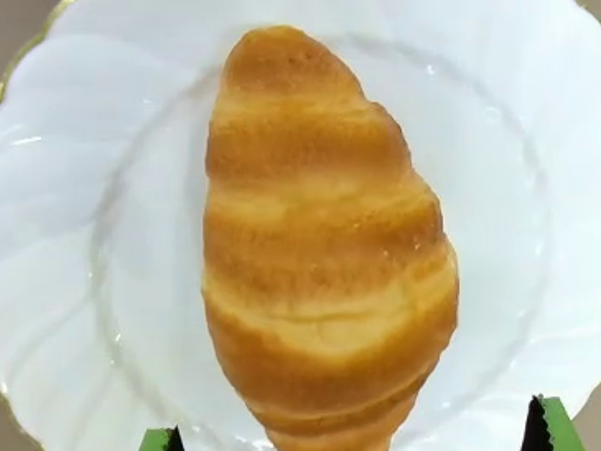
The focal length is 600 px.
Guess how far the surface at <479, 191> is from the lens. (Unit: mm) 173 millimeters
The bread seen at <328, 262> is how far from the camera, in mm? 133 millimeters
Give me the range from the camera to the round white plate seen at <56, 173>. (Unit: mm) 150 millimeters
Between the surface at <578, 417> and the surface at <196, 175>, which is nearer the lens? The surface at <196, 175>
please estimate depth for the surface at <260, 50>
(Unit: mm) 133 millimeters
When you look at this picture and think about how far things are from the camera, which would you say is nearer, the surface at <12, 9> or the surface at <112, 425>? The surface at <12, 9>
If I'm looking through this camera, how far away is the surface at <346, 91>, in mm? 139 millimeters
